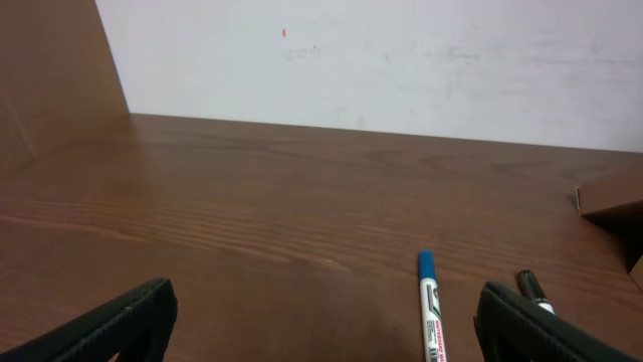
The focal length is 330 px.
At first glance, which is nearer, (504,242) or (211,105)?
(504,242)

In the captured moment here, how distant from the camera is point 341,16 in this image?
536mm

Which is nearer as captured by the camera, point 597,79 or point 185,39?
point 597,79

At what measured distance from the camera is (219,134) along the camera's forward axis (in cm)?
62.3

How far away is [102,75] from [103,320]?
2.479 feet

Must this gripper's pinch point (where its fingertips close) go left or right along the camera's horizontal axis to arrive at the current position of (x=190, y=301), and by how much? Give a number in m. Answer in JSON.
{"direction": "left", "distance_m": 0.122}

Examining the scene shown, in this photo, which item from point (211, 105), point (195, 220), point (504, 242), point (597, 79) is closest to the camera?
point (504, 242)

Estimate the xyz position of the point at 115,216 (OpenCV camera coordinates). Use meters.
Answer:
(-0.263, 0.044, 0.407)

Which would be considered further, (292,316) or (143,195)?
(143,195)

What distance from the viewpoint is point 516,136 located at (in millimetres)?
570

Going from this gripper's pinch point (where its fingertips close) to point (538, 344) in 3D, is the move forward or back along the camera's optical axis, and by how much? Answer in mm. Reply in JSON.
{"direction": "back", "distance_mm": 26}

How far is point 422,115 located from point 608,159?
301mm

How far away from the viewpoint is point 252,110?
2.173 feet

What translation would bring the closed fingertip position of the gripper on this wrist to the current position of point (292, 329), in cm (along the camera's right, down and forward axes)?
(-2.5, 8.9, 17.6)

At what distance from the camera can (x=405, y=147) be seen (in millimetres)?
564

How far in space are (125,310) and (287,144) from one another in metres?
0.519

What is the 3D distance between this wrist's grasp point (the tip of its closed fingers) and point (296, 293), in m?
0.221

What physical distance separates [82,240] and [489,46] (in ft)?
2.037

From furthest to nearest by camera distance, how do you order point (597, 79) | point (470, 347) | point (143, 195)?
point (597, 79)
point (143, 195)
point (470, 347)

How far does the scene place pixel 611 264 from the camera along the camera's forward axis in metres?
0.329

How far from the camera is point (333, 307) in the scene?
11.41 inches

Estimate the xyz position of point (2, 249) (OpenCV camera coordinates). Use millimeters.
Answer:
(-358, 76, 360)

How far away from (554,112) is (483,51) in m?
0.159

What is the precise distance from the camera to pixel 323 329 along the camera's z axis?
0.271 meters

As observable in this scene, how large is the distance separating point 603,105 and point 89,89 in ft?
3.003

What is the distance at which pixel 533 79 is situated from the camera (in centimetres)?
51.9

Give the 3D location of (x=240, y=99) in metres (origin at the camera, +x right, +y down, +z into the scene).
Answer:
(-0.168, -0.166, 0.655)
